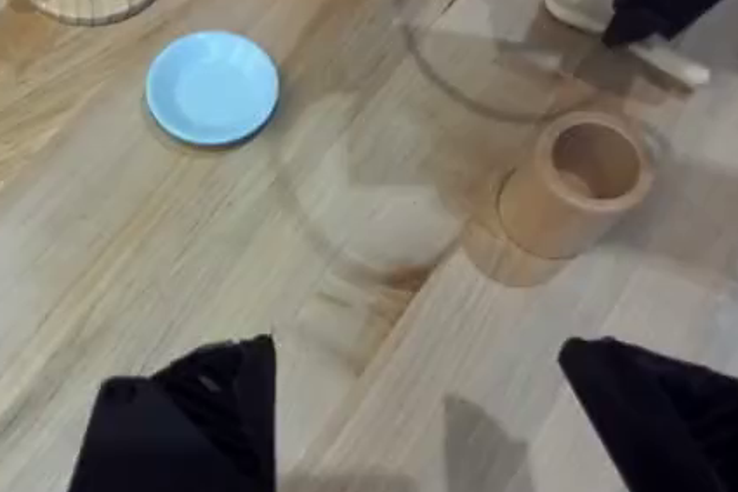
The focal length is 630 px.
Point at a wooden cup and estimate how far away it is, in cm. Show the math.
Position in the image: (542, 218)
Edges: (535, 143), (609, 226)
Size in the image = sqrt((609 - 535)^2 + (226 - 143)^2) = 111 px
True size: about 5.5 cm
Depth = focal length * true size / size in the image = 630 * 5.5 / 111 = 31.2 cm
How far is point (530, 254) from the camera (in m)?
0.359
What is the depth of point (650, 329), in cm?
34.6
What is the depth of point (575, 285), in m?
0.353
